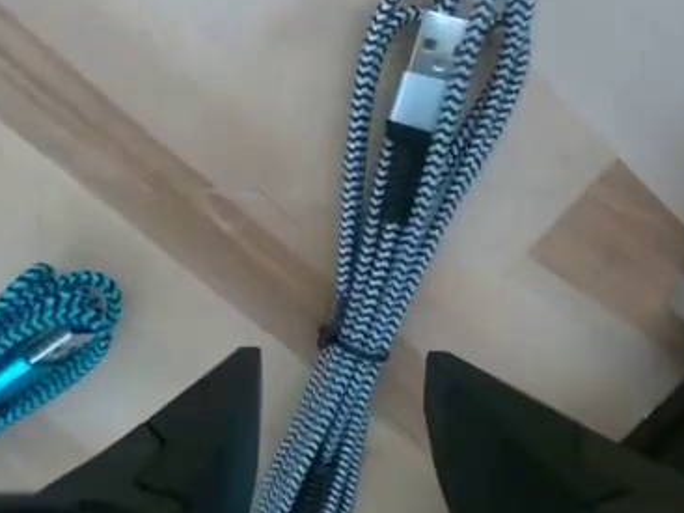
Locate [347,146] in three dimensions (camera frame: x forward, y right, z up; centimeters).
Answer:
(13.8, 0.1, 2.5)

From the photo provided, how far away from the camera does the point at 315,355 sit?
159 mm

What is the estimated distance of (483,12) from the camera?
0.128 metres

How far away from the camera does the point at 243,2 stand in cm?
13.0

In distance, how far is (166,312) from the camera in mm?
151

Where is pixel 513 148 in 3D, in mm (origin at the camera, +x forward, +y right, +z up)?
(148, 40, 25)

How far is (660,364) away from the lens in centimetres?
17.1

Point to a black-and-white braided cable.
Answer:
(390, 237)

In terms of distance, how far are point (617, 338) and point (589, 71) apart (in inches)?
2.74

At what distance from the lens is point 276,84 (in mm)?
136

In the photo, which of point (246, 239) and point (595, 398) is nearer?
point (246, 239)

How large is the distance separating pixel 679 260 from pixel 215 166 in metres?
0.119

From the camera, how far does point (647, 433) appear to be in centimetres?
16.9

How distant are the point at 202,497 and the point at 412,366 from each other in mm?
107

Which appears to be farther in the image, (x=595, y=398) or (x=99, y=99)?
(x=595, y=398)

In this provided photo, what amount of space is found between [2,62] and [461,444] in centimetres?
12.1

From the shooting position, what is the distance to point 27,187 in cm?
13.7
